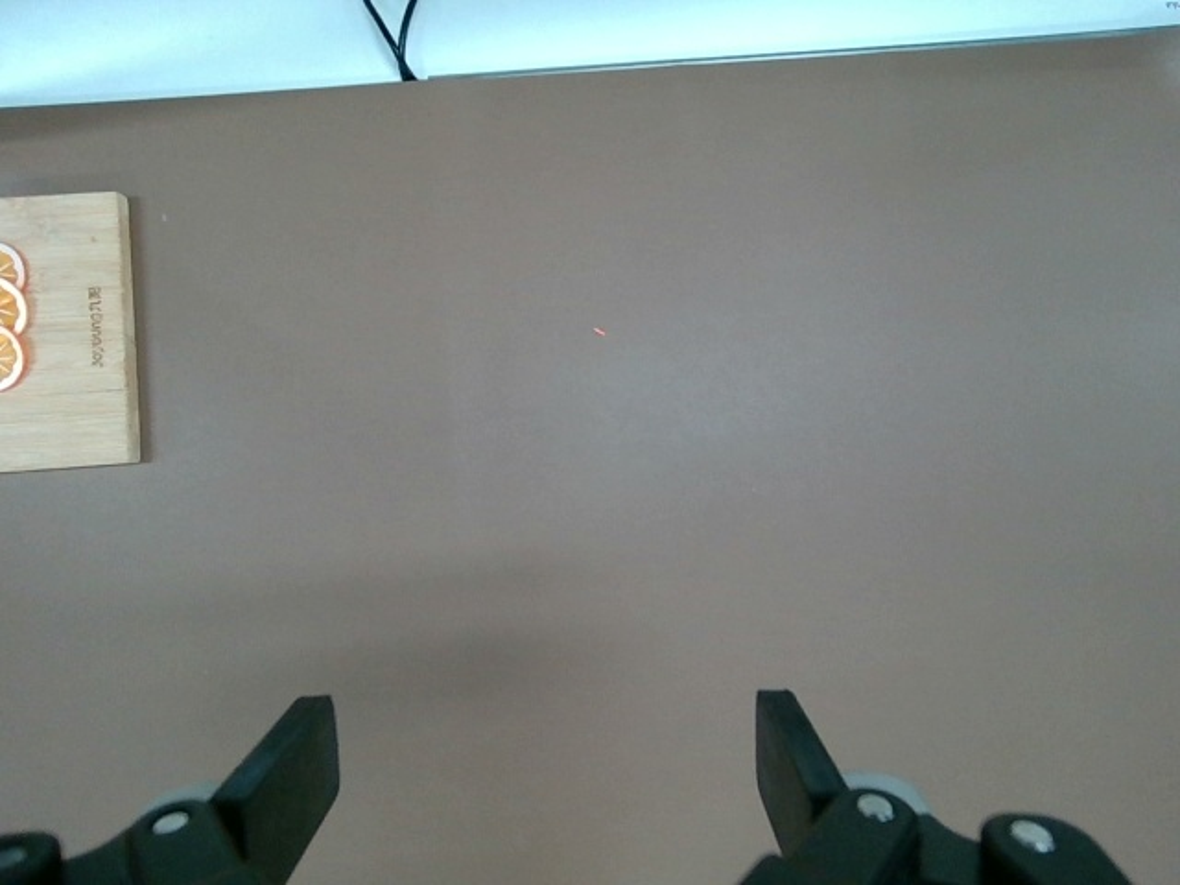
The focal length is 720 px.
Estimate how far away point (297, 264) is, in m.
0.634
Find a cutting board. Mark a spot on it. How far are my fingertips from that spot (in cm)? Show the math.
Where the fingertips would meet: pixel (547, 705), depth: about 16.4 cm
Cutting board: pixel (67, 314), depth: about 61.0 cm
Forward = object depth - fingertip depth = 61.0 - 16.4 = 44.6 cm
Right of the fingertips: about -44.5 cm
Down from the fingertips: about -17.3 cm
Total distance = sqrt(forward^2 + right^2 + down^2) = sqrt(44.6^2 + (-44.5)^2 + (-17.3)^2) = 65.3 cm
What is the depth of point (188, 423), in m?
0.629
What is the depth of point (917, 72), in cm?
64.3
